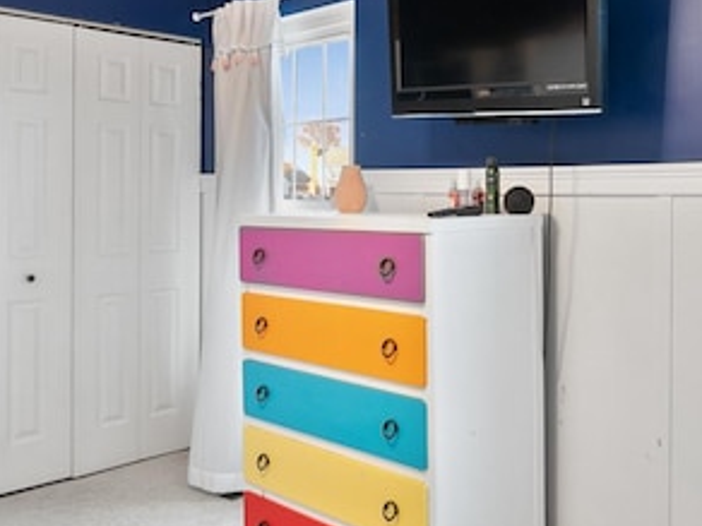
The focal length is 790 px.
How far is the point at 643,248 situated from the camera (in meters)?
2.17

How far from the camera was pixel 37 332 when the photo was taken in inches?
144

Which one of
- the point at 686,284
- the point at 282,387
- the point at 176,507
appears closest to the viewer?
the point at 686,284

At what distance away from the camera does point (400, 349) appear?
84.9 inches

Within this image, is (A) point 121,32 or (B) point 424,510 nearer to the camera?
(B) point 424,510

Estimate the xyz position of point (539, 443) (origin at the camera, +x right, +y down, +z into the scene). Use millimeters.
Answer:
(581, 548, 2411)

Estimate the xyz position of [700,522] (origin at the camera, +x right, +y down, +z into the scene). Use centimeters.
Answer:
(96, 71, 211)

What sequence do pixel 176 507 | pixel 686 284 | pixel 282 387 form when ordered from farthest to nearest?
pixel 176 507 → pixel 282 387 → pixel 686 284

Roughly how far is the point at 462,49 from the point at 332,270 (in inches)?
31.1

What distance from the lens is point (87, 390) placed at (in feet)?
12.5

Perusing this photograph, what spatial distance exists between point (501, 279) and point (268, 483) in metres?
1.02

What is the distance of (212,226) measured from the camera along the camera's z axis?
142 inches

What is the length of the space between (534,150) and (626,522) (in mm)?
1161

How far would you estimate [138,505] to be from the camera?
11.3 ft

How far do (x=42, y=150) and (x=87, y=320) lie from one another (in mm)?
764

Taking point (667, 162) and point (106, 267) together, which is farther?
point (106, 267)

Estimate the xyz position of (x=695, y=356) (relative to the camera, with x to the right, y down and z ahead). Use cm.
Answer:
(94, 26, 207)

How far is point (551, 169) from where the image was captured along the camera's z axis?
2.40 m

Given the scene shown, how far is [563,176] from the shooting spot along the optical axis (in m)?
2.36

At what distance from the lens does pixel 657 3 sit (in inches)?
82.5

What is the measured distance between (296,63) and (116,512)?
1.99 metres

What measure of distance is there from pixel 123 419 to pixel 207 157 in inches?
49.8

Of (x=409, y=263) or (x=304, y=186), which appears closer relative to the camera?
(x=409, y=263)
